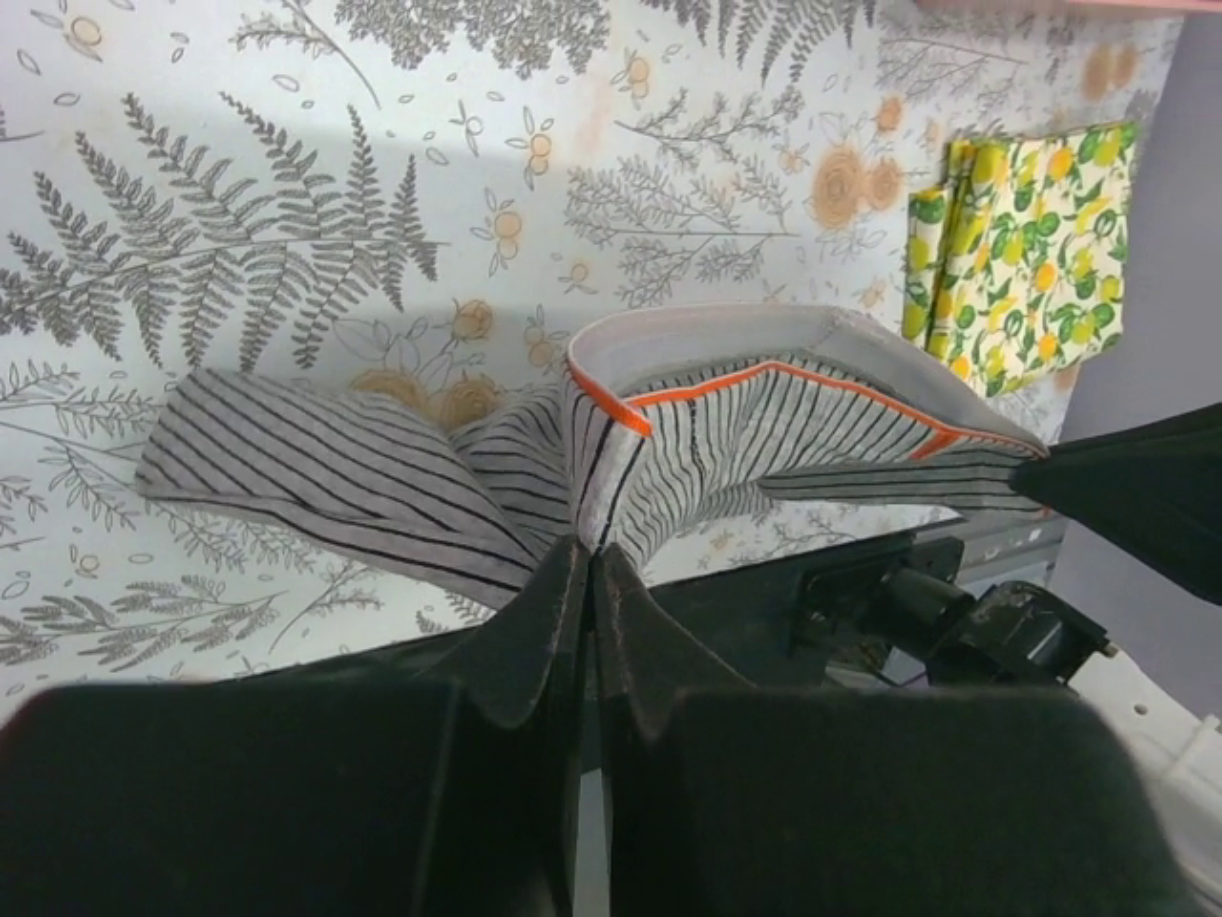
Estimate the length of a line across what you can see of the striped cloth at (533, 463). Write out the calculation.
True span ≈ 27.3 cm
Endpoints: (205, 508), (983, 403)
Span in the image = √((983 - 205)² + (508 - 403)²) = 785 px
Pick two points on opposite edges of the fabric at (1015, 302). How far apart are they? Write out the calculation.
True span ≈ 17.6 cm
Endpoints: (1011, 390), (1024, 140)
Span in the image = √((1024 - 1011)² + (390 - 140)²) = 250 px
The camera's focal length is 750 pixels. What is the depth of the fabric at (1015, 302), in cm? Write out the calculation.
Depth = focal length · true span / span in the image = 750 · 17.6 / 250 = 52.8 cm
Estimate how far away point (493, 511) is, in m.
0.23
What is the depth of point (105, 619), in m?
0.28
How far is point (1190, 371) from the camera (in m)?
0.64
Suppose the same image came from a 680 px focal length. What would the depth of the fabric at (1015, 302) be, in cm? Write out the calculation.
Depth = focal length · true span / span in the image = 680 · 17.6 / 250 = 47.9 cm
